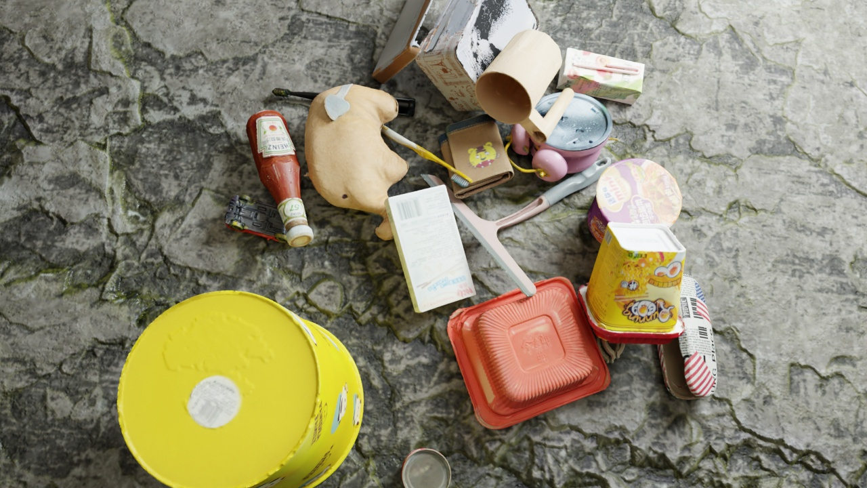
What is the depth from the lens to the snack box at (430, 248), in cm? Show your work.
Opposite edges: (413, 191), (446, 305)
Physical span across the line of sight ≈ 15.8 cm
Span in pixels = √((446 − 413)² + (305 − 191)²) = 119 px
Focal length ≈ 620 px
Depth = focal length × physical span / span in pixels = 620 × 15.8 / 119 = 82.3 cm
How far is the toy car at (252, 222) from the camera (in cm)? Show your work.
Opposite edges: (225, 213), (284, 229)
Physical span across the line of sight ≈ 8.4 cm
Span in pixels = √((284 − 225)² + (229 − 213)²) = 61 px
Depth = focal length × physical span / span in pixels = 620 × 8.4 / 61 = 85.4 cm
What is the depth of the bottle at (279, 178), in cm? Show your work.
Opposite edges: (262, 110), (302, 246)
Physical span across the line of sight ≈ 19.4 cm
Span in pixels = √((302 − 262)² + (246 − 110)²) = 142 px
Depth = focal length × physical span / span in pixels = 620 × 19.4 / 142 = 84.7 cm
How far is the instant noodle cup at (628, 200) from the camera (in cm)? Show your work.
Opposite edges: (590, 207), (681, 207)
Physical span across the line of sight ≈ 12.5 cm
Span in pixels = 681 − 590 = 91 px
Depth = focal length × physical span / span in pixels = 620 × 12.5 / 91 = 85.2 cm
